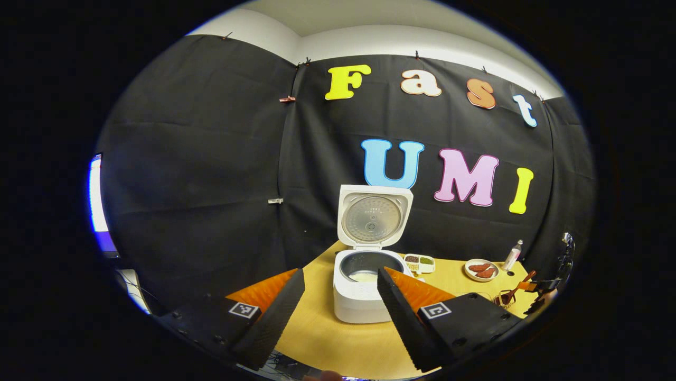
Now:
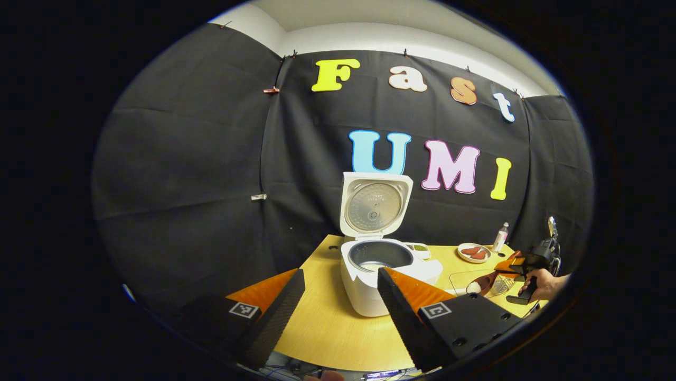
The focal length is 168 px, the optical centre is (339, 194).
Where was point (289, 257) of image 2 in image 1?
[301, 259]
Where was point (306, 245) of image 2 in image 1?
[317, 248]
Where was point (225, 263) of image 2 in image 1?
[238, 259]
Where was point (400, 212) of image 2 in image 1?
[400, 225]
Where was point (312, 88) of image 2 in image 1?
[326, 96]
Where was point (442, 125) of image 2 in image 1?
[457, 132]
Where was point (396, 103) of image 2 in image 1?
[409, 110]
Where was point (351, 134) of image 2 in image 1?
[364, 143]
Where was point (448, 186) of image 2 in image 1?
[462, 198]
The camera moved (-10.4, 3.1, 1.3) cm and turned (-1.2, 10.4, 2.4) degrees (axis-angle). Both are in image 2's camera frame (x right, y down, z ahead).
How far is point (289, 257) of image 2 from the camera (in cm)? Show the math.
In image 1: (301, 259)
Lens distortion: too large to triangulate
Depth by eye ≈ 101.3 cm
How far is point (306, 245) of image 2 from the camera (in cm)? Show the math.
In image 1: (317, 248)
Lens distortion: too large to triangulate
Depth by eye ≈ 102.6 cm
